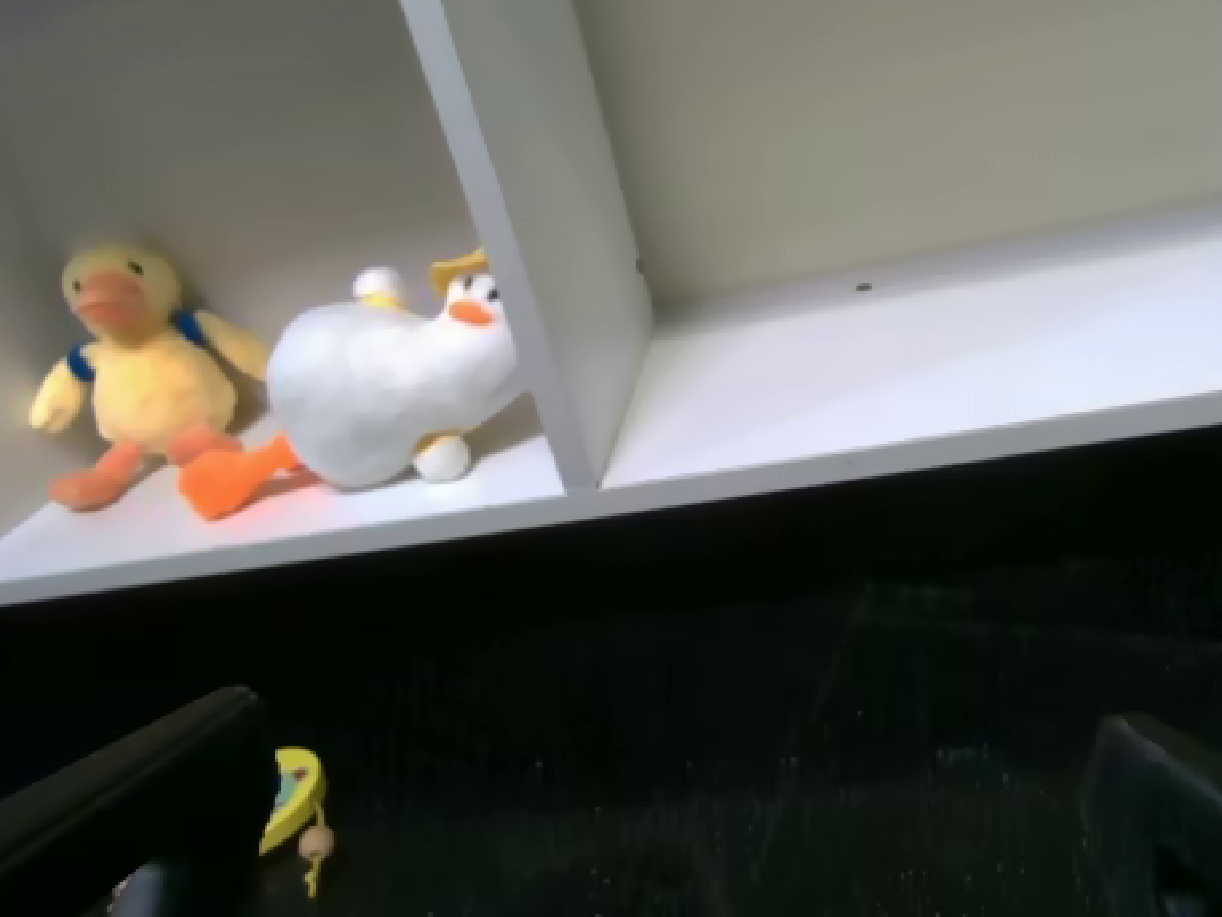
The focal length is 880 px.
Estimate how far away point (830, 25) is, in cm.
42.9
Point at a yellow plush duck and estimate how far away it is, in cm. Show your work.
Pixel: (145, 364)
Edge pixels: (124, 490), (174, 274)
Apparent size = √((174 − 124)² + (490 − 274)²) = 222 px
Actual size ≈ 11.1 cm
Distance from the camera = focal length × actual size / apparent size = 880 × 11.1 / 222 = 44.0 cm
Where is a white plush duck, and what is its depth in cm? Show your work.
Pixel: (389, 380)
Edge pixels: (329, 306), (358, 485)
Apparent size = √((358 − 329)² + (485 − 306)²) = 181 px
Actual size ≈ 7.5 cm
Distance from the camera = focal length × actual size / apparent size = 880 × 7.5 / 181 = 36.5 cm
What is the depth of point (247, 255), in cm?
45.2
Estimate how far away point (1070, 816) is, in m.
0.26
